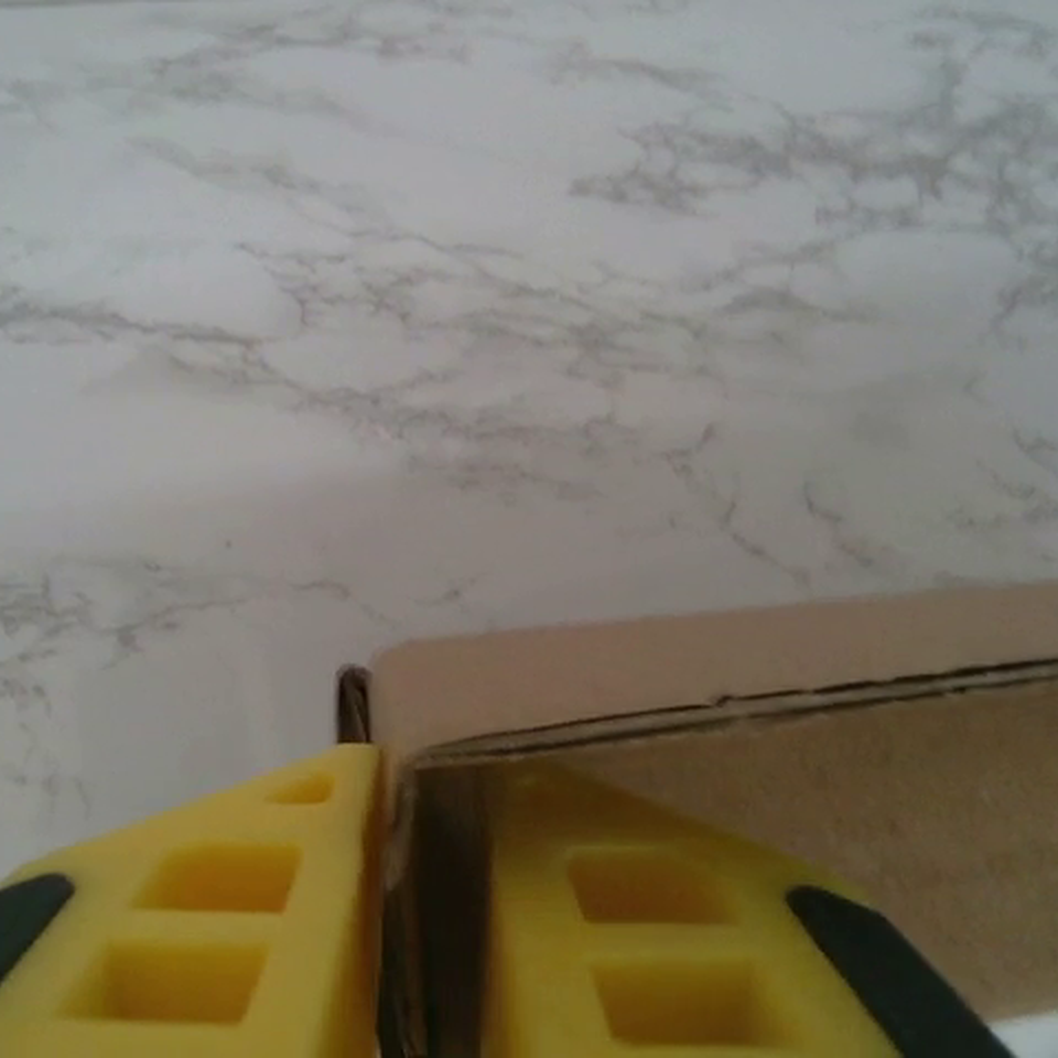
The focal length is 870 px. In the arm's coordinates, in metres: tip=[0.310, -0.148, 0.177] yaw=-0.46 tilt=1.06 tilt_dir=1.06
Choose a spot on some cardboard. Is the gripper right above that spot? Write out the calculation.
Cardboard: at (929, 743)
Going straight down, the gripper lands at: (433, 794)
Offset right in the picture ≈ 0.061 m
Offset up in the picture ≈ 0.008 m
Picture right, in the arm's axes = (cos(yaw), sin(yaw)) = (cos(-0.46), sin(-0.46)) = (0.896, -0.444)
Picture up, in the arm's axes = (-sin(yaw), cos(yaw)) = (0.444, 0.896)
Move = offset right × picture right + offset up × picture up = 0.061 × (0.896, -0.444) + 0.008 × (0.444, 0.896) = (0.058, -0.020) m
Goal = tip + move = (0.310, -0.148) + (0.058, -0.020) = (0.368, -0.168) m
Distance to move = √(0.058² + (-0.020)²) = 0.061 m
Lined up (within 0.02 m)? 0.061 ≥ 0.02, so no
